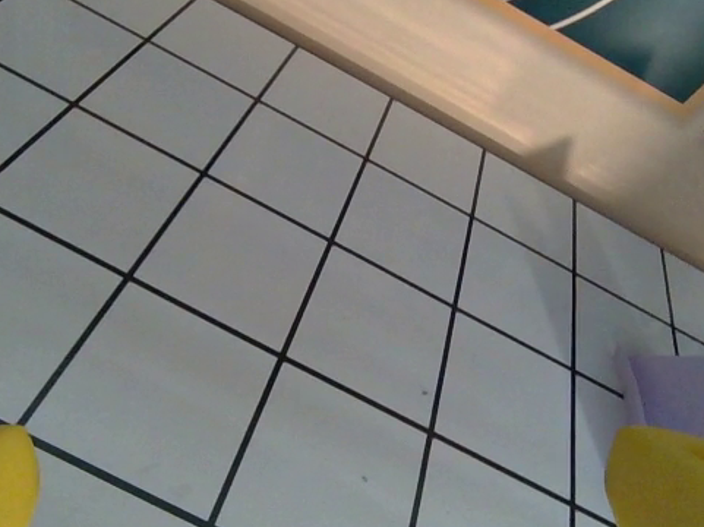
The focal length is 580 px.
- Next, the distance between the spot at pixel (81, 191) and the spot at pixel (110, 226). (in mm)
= 30
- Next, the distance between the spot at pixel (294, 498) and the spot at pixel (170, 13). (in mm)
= 397
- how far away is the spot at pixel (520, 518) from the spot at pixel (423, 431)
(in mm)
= 73
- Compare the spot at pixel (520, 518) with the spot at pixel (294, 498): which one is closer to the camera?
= spot at pixel (294, 498)
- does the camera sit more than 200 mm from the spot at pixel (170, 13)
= Yes.
